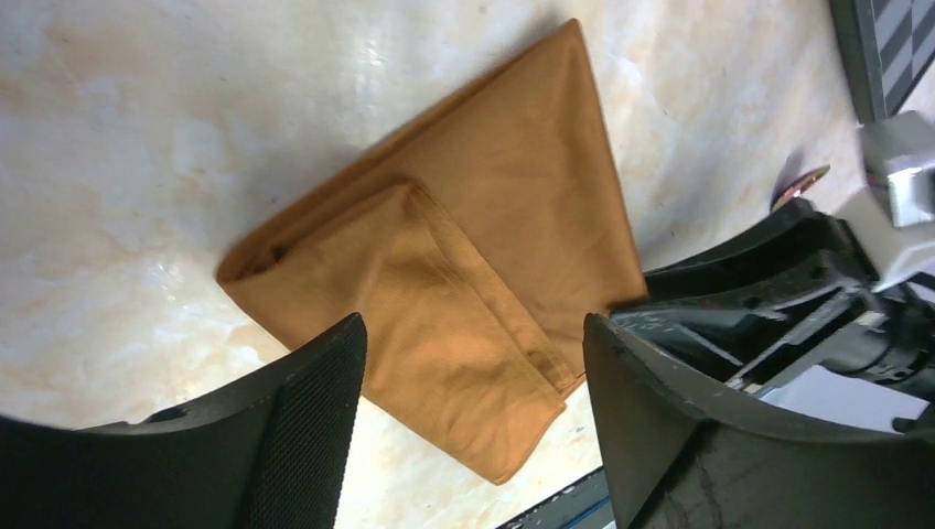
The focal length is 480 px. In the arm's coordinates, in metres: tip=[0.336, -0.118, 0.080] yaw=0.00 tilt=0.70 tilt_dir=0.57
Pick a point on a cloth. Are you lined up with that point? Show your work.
Cloth: pixel (462, 237)
Going straight down, the gripper lands at: (389, 253)
Gap right in the image ≈ 0.035 m
Gap up in the image ≈ -0.003 m
Image right, in the arm's axes = (cos(yaw), sin(yaw)) = (cos(0.00), sin(0.00)) = (1.000, 0.000)
Image up, in the arm's axes = (-sin(yaw), cos(yaw)) = (0.000, 1.000)
Move = gap right × image right + gap up × image up = 0.035 × (1.000, 0.000) + (-0.003) × (0.000, 1.000) = (0.035, -0.003) m
Goal = tip + move = (0.336, -0.118) + (0.035, -0.003) = (0.371, -0.121) m
Length of the move = √(0.035² + (-0.003)²) = 0.035 m
Lined up (within 0.02 m)? 0.035 ≥ 0.02, so no
